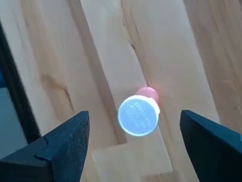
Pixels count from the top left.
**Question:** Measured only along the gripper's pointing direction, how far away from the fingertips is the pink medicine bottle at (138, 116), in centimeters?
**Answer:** about 1.6 centimeters

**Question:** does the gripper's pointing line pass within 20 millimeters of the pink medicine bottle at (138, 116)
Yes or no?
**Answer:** yes

